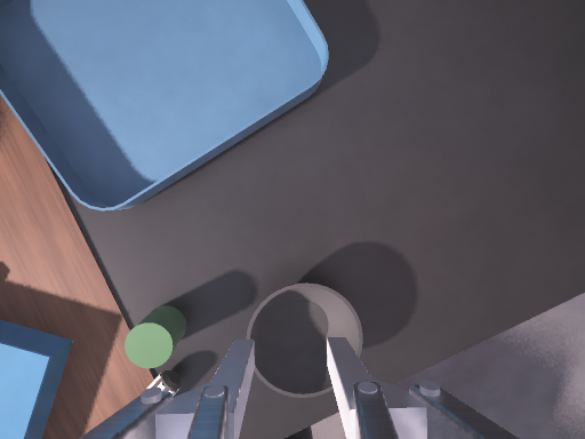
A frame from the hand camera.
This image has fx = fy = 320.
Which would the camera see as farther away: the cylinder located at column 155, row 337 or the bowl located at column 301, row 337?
Measured from the camera, the farther of the cylinder located at column 155, row 337 and the bowl located at column 301, row 337 is the bowl.
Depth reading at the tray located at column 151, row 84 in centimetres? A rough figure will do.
As far as I can tell, the tray located at column 151, row 84 is 26 centimeters from the camera.
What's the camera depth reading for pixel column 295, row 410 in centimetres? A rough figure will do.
The camera sees pixel column 295, row 410 at a depth of 29 centimeters.
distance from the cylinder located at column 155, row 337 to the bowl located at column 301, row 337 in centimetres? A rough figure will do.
Between the cylinder located at column 155, row 337 and the bowl located at column 301, row 337, the distance is 12 centimeters.
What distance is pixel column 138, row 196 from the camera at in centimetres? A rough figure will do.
Relative to the camera, pixel column 138, row 196 sits at a depth of 24 centimeters.
